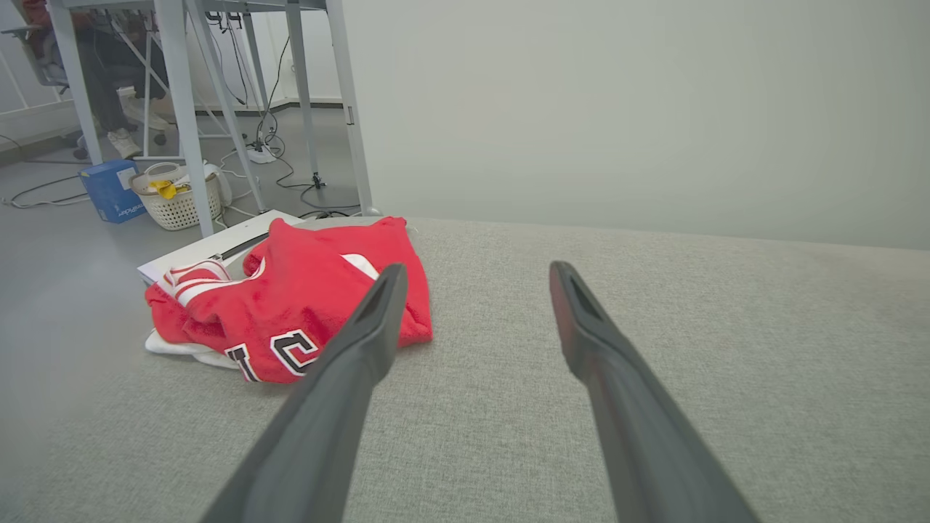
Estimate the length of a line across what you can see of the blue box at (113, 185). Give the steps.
Real span ≈ 18.5 cm
Endpoints: (104, 163), (127, 219)
Apparent span = √((127 − 104)² + (219 − 163)²) = 61 px
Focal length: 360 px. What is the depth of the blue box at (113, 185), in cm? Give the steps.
Distance from the camera = focal length × real span / apparent span = 360 × 18.5 / 61 = 109.2 cm
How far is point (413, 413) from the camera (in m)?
0.215
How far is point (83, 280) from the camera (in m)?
0.867
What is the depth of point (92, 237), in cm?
105.0
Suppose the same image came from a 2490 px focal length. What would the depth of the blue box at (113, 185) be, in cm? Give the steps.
Distance from the camera = focal length × real span / apparent span = 2490 × 18.5 / 61 = 755.2 cm
